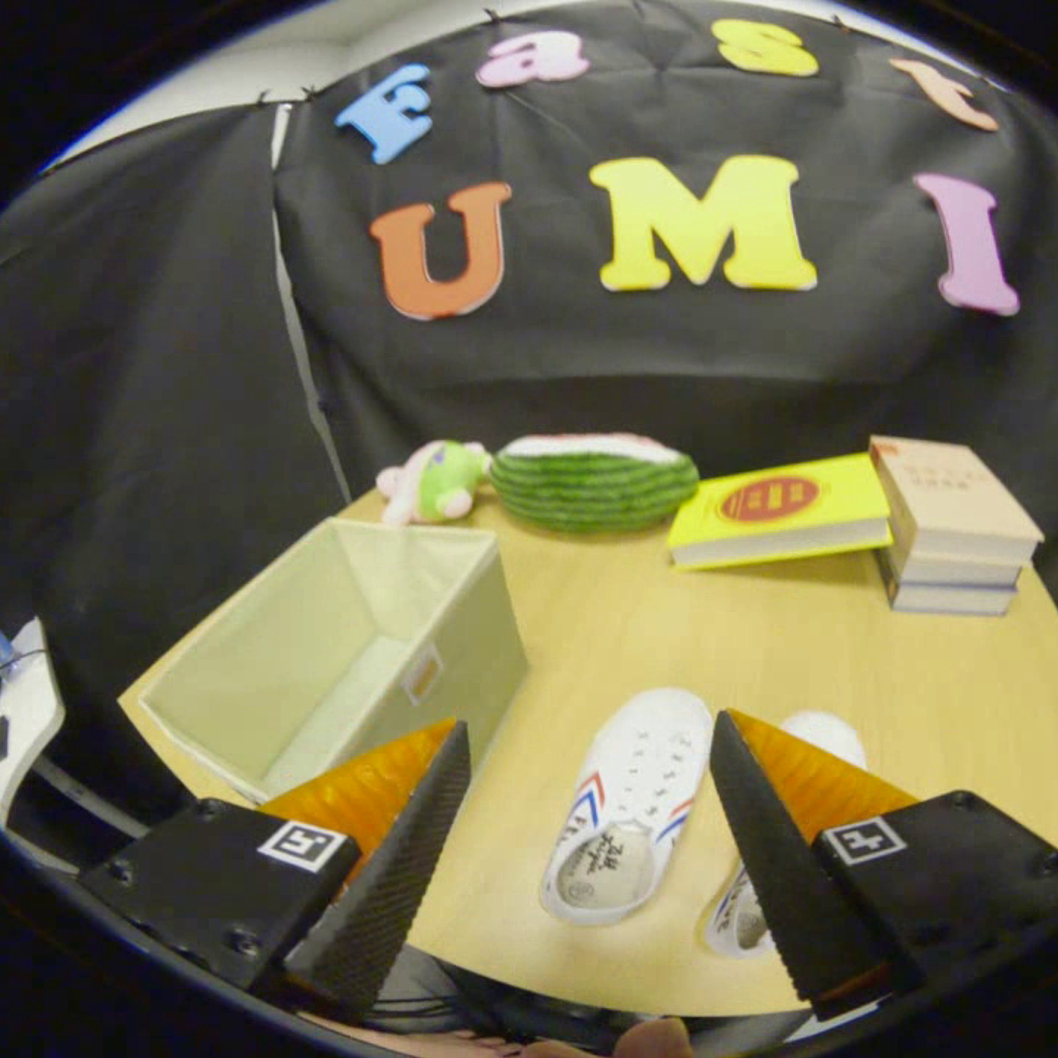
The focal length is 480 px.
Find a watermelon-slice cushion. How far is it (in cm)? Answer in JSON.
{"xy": [595, 478], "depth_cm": 59.6}
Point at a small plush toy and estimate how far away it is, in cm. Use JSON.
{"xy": [434, 480], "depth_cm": 68.3}
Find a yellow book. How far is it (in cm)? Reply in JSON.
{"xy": [777, 508], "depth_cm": 55.1}
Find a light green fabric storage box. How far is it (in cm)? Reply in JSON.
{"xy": [339, 655], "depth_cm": 44.3}
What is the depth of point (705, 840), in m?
0.261
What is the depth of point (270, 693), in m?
0.340
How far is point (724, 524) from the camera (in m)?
0.569
